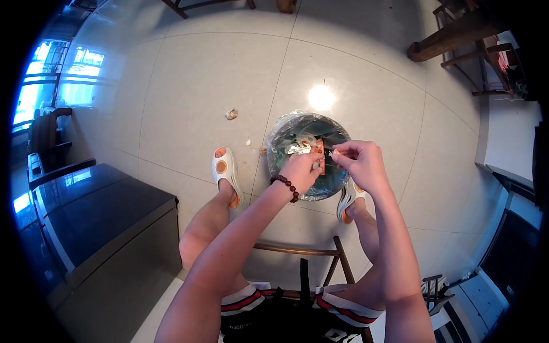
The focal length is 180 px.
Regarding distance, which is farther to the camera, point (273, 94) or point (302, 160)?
point (273, 94)

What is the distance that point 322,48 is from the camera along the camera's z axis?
0.678 metres

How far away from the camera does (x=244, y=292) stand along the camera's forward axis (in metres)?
0.340

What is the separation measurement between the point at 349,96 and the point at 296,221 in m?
0.658

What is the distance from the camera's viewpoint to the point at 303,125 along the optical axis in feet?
1.692

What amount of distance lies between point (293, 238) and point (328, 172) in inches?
17.47

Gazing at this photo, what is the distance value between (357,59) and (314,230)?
89.6cm

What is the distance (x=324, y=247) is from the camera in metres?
0.890

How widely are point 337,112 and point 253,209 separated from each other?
623 mm

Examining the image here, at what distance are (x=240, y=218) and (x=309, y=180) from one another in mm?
155

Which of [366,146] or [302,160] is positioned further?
[302,160]

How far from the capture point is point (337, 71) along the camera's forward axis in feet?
2.303

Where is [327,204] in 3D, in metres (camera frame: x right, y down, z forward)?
(0.239, 0.182, 0.823)

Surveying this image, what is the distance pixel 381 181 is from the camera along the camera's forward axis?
10.67 inches

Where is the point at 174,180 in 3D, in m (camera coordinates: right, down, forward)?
(-0.585, 0.074, 0.861)

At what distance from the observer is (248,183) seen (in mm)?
827

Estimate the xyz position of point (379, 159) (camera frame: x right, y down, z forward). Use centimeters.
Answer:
(18.6, -1.5, 28.6)

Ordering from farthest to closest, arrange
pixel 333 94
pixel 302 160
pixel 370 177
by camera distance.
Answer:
pixel 333 94
pixel 302 160
pixel 370 177

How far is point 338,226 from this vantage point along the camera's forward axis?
83.7 cm

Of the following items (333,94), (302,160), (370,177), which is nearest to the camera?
(370,177)

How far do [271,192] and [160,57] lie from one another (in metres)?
1.055

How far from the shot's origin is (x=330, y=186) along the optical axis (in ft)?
1.839
